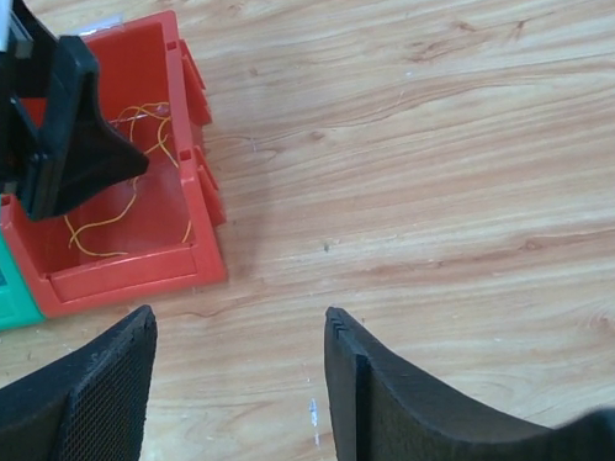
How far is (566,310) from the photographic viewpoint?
310 millimetres

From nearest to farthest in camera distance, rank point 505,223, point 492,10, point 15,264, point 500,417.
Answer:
point 500,417 → point 15,264 → point 505,223 → point 492,10

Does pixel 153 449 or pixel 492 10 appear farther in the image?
pixel 492 10

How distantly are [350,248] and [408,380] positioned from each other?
0.824 ft

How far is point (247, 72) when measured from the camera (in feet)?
1.391

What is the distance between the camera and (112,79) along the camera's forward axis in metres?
0.381

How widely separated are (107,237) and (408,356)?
0.221m

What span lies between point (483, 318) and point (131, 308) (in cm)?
22.2

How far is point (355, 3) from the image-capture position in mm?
439

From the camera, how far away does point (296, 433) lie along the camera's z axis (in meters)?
0.298

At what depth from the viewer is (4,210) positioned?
0.973ft

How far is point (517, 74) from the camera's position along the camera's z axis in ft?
1.268

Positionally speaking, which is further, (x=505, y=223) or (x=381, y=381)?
(x=505, y=223)

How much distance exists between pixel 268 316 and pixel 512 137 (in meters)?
0.199

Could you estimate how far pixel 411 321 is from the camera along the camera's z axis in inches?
12.52

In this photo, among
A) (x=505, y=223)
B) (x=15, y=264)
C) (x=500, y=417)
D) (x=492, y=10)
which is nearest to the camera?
(x=500, y=417)

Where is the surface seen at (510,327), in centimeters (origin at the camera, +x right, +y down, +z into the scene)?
(11.5, 5.5, 30.9)

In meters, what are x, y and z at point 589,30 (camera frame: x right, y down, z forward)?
(0.198, -0.141, 0.395)

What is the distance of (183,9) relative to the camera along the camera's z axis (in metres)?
0.468

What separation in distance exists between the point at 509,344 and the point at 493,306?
2.3 cm

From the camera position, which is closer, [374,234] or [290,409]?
[290,409]

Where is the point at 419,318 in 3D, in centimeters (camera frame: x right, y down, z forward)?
(6.6, 5.2, 31.8)

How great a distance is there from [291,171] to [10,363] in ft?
0.767
